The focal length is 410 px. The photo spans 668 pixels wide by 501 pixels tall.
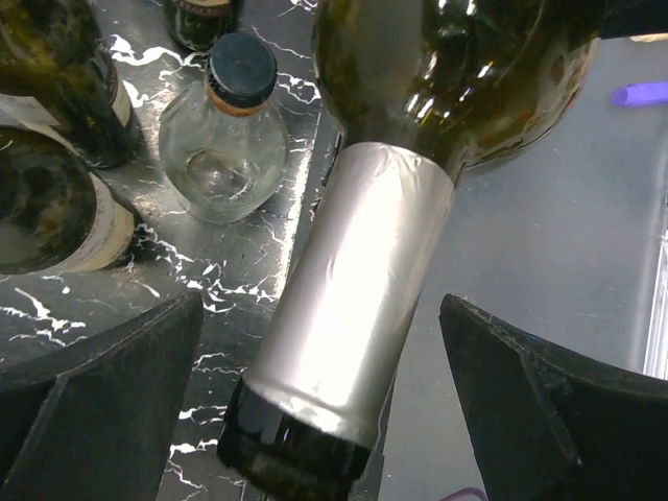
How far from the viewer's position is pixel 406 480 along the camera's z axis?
461 millimetres

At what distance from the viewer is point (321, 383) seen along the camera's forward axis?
2.88 inches

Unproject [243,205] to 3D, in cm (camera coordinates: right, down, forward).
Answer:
(-5.9, -3.5, 29.1)

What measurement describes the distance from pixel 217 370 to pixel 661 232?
0.64m

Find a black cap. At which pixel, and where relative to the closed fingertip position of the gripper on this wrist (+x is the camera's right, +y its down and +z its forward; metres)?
[242,67], offset (-0.032, -0.093, 0.013)

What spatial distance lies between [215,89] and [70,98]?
0.12m

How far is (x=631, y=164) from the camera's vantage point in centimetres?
57.4

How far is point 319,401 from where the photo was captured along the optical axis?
0.237 feet

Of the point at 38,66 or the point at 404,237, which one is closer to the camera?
the point at 404,237

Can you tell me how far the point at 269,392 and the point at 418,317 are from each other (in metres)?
0.41

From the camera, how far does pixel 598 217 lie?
0.55 metres

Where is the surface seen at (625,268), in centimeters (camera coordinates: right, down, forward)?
(42.1, 2.1, 56.8)

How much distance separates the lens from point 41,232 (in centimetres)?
19.1

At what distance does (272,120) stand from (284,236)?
191 millimetres

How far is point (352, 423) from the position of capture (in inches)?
2.87

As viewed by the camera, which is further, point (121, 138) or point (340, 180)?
point (121, 138)

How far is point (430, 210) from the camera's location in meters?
0.09
